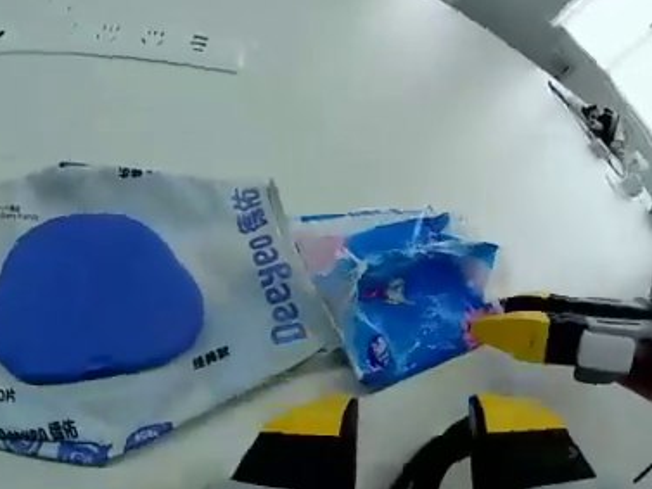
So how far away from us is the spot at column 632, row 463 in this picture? 21.9cm
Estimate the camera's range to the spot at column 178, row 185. 17.8cm
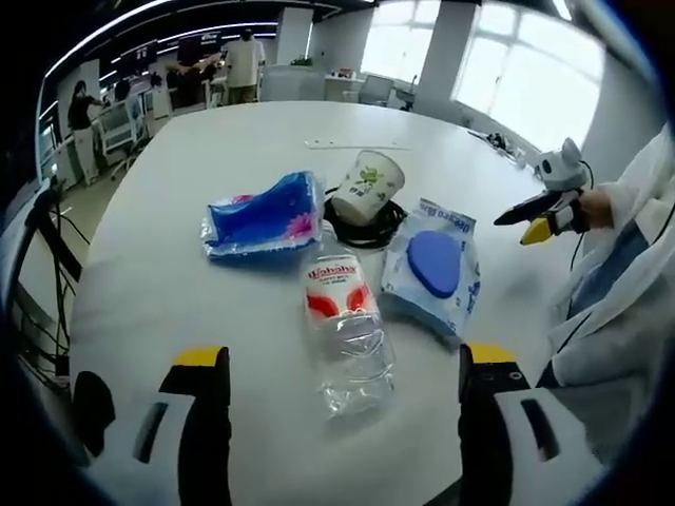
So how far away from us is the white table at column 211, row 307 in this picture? 17.9cm
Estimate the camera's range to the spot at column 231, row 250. 20.3cm
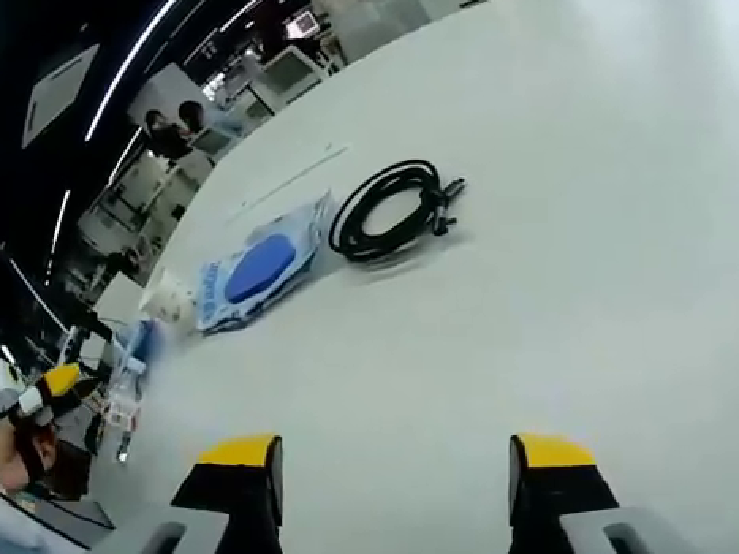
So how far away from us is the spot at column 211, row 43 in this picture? 260.0cm
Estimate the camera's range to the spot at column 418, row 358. 19.4cm
